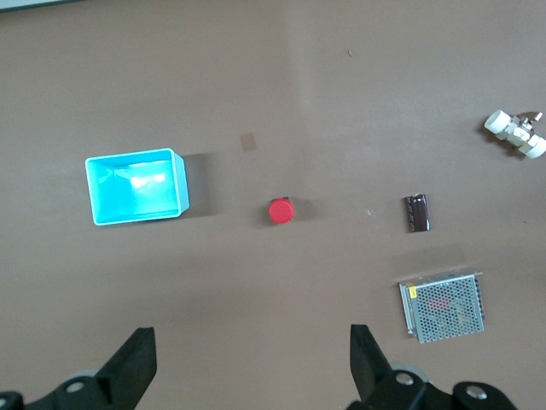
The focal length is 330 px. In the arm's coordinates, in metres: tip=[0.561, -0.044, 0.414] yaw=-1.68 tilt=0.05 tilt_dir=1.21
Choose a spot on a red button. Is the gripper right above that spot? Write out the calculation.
Red button: pixel (281, 209)
Spot straight below the gripper: (282, 225)
Offset right in the image ≈ 0.001 m
Offset up in the image ≈ 0.034 m
Image right, in the arm's axes = (cos(yaw), sin(yaw)) = (cos(-1.68), sin(-1.68)) = (-0.109, -0.994)
Image up, in the arm's axes = (-sin(yaw), cos(yaw)) = (0.994, -0.109)
Move = offset right × image right + offset up × image up = 0.001 × (-0.109, -0.994) + 0.034 × (0.994, -0.109) = (0.034, -0.005) m
Goal = tip + move = (0.561, -0.044) + (0.034, -0.005) = (0.595, -0.049) m
Length of the move = √(0.034² + (-0.005)²) = 0.034 m
Lined up (within 0.02 m)? 0.034 ≥ 0.02, so no
